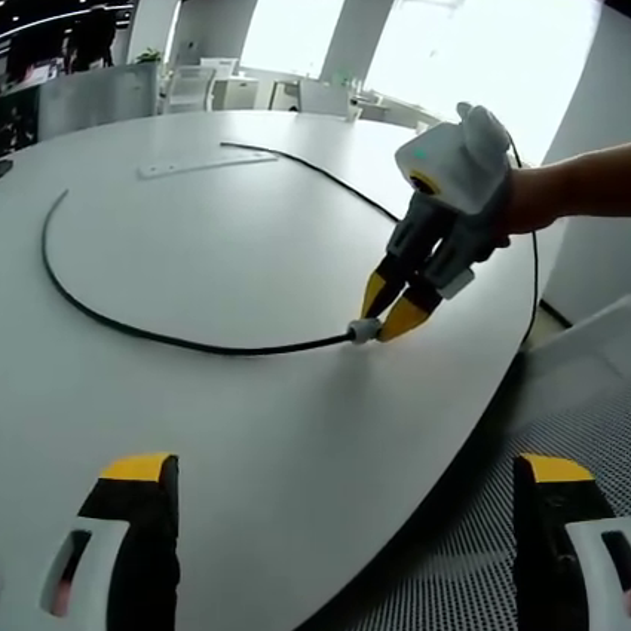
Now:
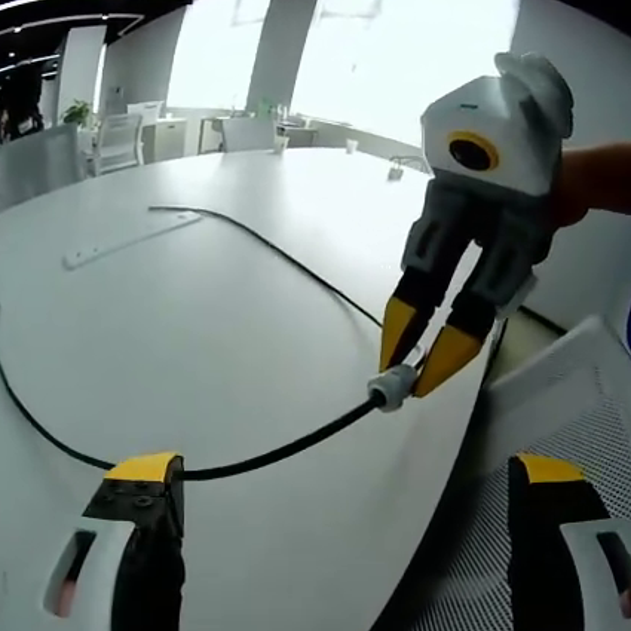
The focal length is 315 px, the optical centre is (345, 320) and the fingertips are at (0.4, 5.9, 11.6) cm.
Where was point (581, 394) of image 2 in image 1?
[614, 369]
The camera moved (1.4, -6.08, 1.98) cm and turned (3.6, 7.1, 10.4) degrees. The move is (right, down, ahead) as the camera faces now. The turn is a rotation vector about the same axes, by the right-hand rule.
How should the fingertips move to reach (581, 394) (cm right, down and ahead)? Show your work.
Same point in image 1: (614, 369)
Lens distortion: too large to triangulate
Depth ≈ 22.8 cm
Right of the camera ≈ 22.1 cm
Down from the camera ≈ 6.9 cm
Offset = (right, down, depth) - fingertips = (22.1, 6.9, 22.8) - (0.4, 5.9, 11.6) = (21.7, 1.0, 11.2) cm
Between the fingers? no
